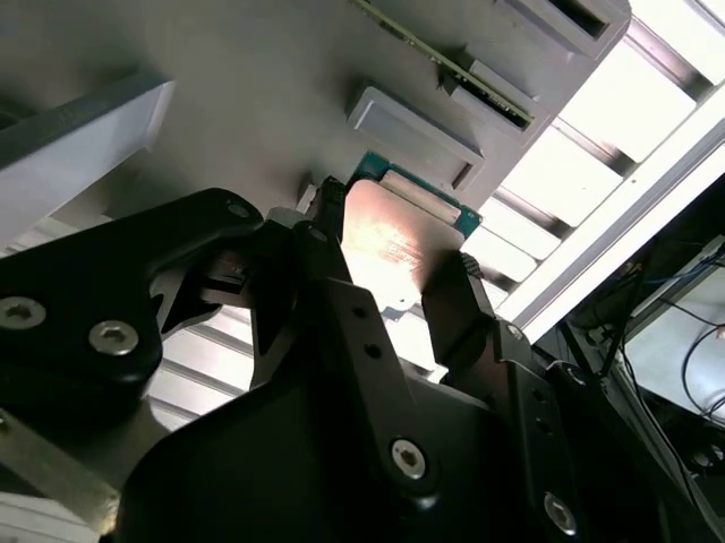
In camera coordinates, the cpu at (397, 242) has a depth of 5.7 in.
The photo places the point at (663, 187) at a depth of 8.2 in.
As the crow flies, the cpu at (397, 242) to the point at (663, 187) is 5.9 in.
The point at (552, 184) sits 8.3 in from the camera.
